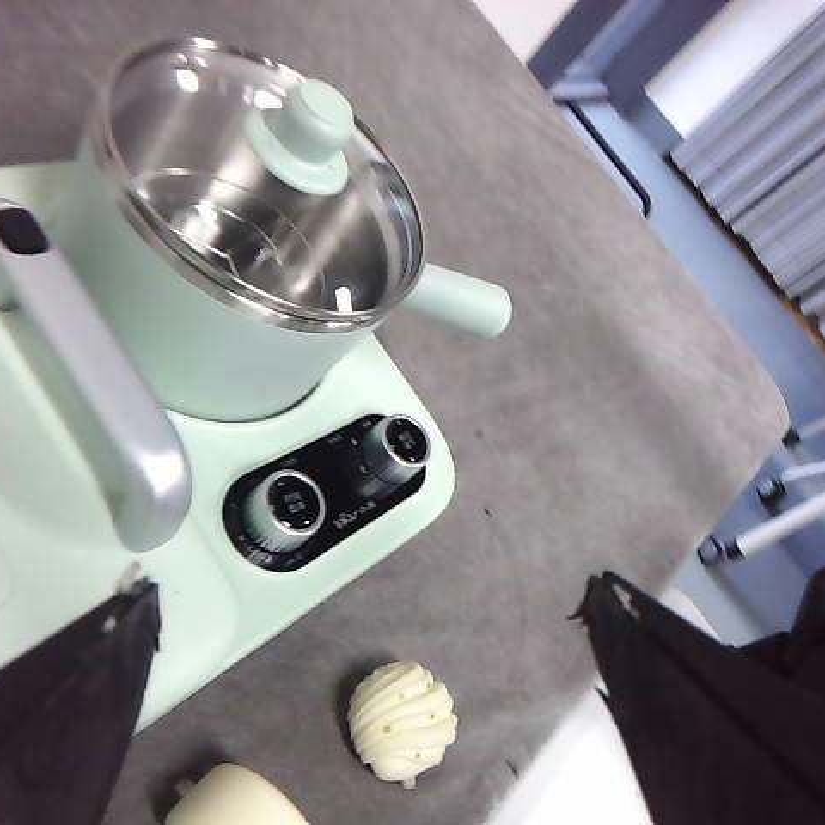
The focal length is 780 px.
Query: Can you confirm the small steamer at (x=208, y=327) lies to the right of the end effector?
Result: no
Query: How far is the small steamer at (x=208, y=327) from me, looking through this camera (centimetres)? Roughly is fine.
Result: 32 centimetres
